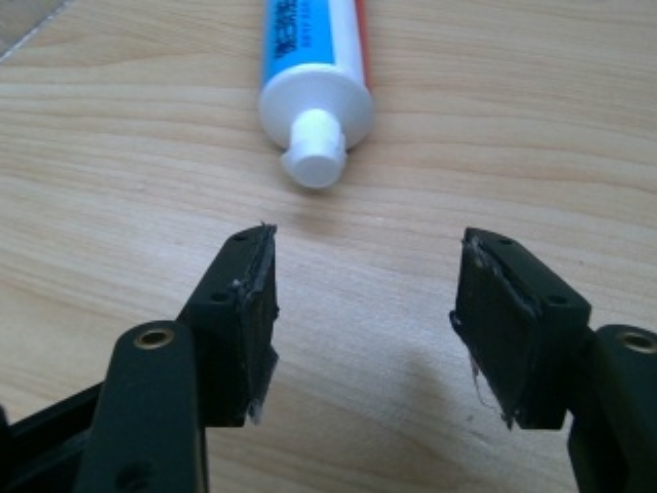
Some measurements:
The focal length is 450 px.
(1) At what distance from the camera does the tube @ (x=315, y=70) appear? Reply in plain English.
Solution: Approximately 5.3 inches.
(2) Depth to the spot at pixel (x=218, y=471), please. Reply in plain English.
Solution: Looks like 4.4 inches.
(3) How far into the scene is the spot at pixel (x=499, y=31), counting from the camera? Reply in plain English.
Solution: 8.1 inches, roughly.
